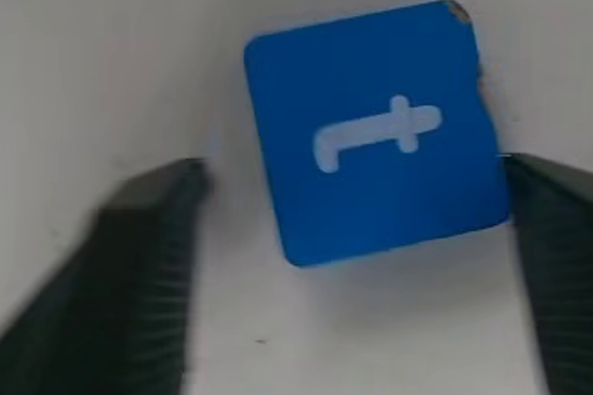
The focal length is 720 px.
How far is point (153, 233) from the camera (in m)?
0.082
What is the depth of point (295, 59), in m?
0.102
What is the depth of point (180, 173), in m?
0.105
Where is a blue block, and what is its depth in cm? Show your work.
Location: (381, 157)
Endpoints: (352, 18), (400, 244)
Apparent span = sqrt((400 - 352)^2 + (244 - 18)^2) = 231 px
Actual span ≈ 3.2 cm
Distance from the camera = focal length * actual span / apparent span = 720 * 3.2 / 231 = 10.0 cm
